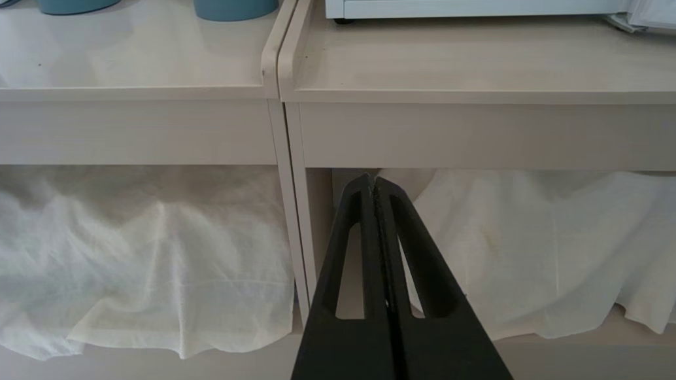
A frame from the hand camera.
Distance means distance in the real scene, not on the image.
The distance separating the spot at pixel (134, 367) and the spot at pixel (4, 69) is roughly 635 millimeters.
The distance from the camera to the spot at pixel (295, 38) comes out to 455 millimeters.
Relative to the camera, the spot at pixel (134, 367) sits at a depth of 867 millimeters.
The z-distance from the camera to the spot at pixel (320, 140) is 475 millimeters.
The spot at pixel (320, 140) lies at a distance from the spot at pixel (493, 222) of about 349 millimeters.
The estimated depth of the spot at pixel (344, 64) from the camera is 471 millimeters.
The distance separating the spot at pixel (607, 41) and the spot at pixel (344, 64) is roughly 310 millimeters.
